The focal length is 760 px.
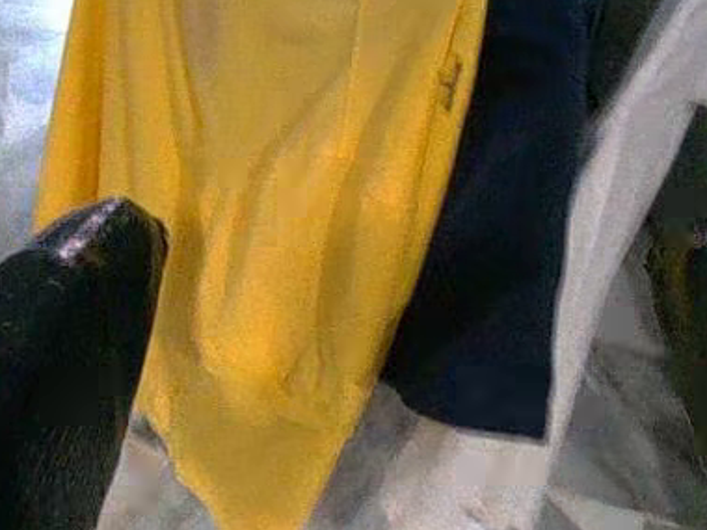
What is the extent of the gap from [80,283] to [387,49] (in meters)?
0.304

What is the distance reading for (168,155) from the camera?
1.643 ft

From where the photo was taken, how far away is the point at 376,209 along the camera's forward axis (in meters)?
0.376

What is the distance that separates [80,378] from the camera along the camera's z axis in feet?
0.244

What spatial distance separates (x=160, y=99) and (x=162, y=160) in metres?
0.041

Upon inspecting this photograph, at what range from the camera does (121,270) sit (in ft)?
0.273

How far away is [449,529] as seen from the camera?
0.578m

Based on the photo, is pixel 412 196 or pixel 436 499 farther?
pixel 436 499

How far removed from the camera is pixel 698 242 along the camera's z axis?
93 millimetres

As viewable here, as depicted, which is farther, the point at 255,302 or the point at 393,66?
the point at 255,302

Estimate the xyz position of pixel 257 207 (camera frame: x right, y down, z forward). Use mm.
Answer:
(-55, -33, 428)

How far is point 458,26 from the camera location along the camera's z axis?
33.4cm

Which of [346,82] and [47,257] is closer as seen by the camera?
[47,257]

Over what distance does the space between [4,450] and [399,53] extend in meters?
0.316

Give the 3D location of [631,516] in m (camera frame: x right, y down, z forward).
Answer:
(0.360, 0.324, 1.015)

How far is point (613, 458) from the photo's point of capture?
3.535 feet

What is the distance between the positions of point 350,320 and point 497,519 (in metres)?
0.245
